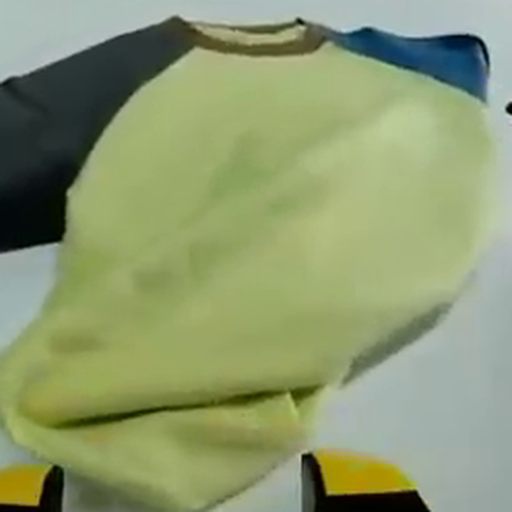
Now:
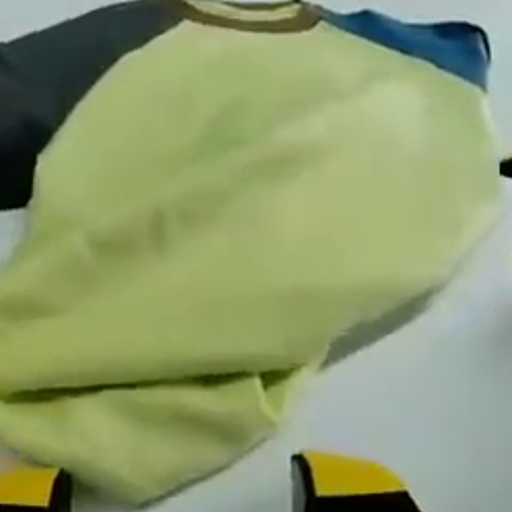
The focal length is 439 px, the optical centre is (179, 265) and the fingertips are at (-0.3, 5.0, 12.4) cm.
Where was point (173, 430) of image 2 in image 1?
[211, 448]
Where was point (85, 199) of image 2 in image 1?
[118, 232]
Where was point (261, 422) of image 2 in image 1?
[292, 435]
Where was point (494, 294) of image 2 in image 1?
[506, 301]
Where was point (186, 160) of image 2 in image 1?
[210, 191]
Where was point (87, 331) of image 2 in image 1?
[134, 360]
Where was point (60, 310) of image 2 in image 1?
[109, 342]
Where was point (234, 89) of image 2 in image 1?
[249, 118]
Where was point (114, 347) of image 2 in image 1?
[157, 373]
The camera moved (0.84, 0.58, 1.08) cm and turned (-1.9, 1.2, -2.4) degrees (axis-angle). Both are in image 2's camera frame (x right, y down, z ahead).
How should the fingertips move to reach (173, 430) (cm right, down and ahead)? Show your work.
Same point in image 1: (211, 448)
Lens distortion: too large to triangulate
Depth: about 13.1 cm
Right of the camera: about -0.2 cm
Down from the camera: about 5.2 cm
From the fingertips = (right, down, depth) - fingertips = (-0.2, 5.2, 13.1) - (-0.3, 5.0, 12.4) = (0.1, 0.2, 0.7) cm
Is that point where the fingertips would close? maybe
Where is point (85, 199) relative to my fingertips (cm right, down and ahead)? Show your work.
Same point in image 1: (118, 232)
Lens distortion: small
With the camera's turn undone = (118, 232) rotated by (1.9, -1.2, 2.4) degrees = (110, 214)
Disparity in x = 110 - 85 = 25 px
Pixels from centre = 110 - 179 = -69 px
Depth = (focal length * move right - pixels from centre * move ahead) / disparity = (439 * 0.84 - (-69) * 1.08) / 25 = (368.76 - (-74.52)) / 25 = 443.28 / 25 = 17.7 cm
Right of the camera = (x - centre x) * depth / focal length = (85 - 179) * 17.7 / 439 = -3.8 cm
Down from the camera = (y - centre y) * depth / focal length = (199 - 265) * 17.7 / 439 = -2.7 cm
From the fingertips = (right, down, depth) - fingertips = (-3.8, -2.7, 17.7) - (-0.3, 5.0, 12.4) = (-3.5, -7.7, 5.3) cm
Is that point where the fingertips would close? no
